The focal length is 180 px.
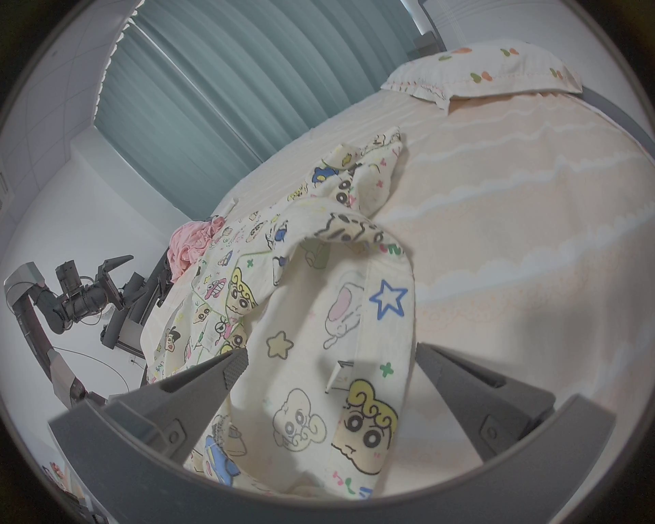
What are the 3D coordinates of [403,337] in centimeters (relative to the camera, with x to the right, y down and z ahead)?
(4.4, 4.3, 9.2)

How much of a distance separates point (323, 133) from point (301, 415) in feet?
2.666

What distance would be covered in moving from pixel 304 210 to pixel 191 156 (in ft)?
7.336

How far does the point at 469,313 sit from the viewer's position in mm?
76

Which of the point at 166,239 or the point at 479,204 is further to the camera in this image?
the point at 166,239

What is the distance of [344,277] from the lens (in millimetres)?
138

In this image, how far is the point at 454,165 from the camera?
0.140m

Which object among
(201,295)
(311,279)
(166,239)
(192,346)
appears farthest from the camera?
(166,239)

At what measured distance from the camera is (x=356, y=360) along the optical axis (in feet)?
0.313

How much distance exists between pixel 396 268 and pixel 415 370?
6.6cm

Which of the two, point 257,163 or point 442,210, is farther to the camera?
point 257,163

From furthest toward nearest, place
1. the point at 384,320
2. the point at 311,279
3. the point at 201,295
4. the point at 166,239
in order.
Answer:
the point at 166,239 → the point at 201,295 → the point at 311,279 → the point at 384,320

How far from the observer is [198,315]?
0.884 feet

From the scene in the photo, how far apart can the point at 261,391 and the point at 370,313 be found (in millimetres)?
104

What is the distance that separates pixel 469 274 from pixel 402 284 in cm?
4.2

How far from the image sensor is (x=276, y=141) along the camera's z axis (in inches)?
51.79

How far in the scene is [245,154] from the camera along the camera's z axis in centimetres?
142.7

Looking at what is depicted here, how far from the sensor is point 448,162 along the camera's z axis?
14.7 centimetres

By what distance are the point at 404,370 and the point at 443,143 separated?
0.248 metres

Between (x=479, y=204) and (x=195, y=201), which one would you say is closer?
(x=479, y=204)

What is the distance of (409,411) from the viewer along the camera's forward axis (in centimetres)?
6.7

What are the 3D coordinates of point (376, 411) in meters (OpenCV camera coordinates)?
(0.026, 0.078, 0.073)

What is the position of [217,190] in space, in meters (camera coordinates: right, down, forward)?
(-1.308, -0.860, 1.804)
